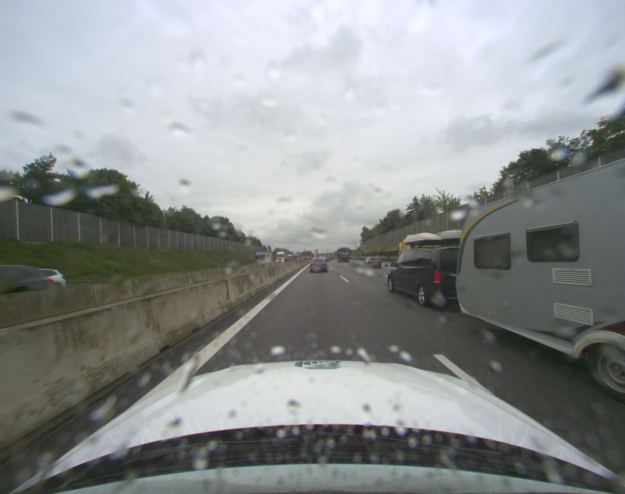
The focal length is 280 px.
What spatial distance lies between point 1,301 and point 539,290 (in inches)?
394

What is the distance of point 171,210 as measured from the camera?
241 feet

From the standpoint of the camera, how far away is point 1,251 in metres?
27.6

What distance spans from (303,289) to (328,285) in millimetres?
2064

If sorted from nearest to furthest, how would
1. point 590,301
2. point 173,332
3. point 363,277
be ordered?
point 590,301 → point 173,332 → point 363,277

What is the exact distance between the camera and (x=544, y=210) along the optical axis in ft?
12.0

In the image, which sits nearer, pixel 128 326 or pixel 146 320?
pixel 128 326

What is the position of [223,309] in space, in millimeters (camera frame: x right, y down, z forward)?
(-2398, 1674, 7484)

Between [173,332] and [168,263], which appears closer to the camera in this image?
[173,332]

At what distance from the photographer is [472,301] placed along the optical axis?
6.25 meters

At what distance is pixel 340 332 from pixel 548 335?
10.7ft

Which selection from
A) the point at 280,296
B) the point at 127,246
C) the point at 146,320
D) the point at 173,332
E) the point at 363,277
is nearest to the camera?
the point at 146,320

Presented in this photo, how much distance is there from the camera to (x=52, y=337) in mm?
2800

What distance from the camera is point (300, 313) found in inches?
294

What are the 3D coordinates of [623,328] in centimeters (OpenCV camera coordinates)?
(307, 80, 271)

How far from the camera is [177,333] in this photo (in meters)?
4.96

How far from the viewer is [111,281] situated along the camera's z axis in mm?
9344

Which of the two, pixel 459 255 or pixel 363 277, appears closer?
pixel 459 255

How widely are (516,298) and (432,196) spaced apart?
2694 inches

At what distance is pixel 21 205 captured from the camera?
32563 mm

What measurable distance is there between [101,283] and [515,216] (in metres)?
10.8

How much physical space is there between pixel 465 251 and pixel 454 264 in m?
0.38

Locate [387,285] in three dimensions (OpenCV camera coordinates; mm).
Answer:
(3873, 1989, 14391)
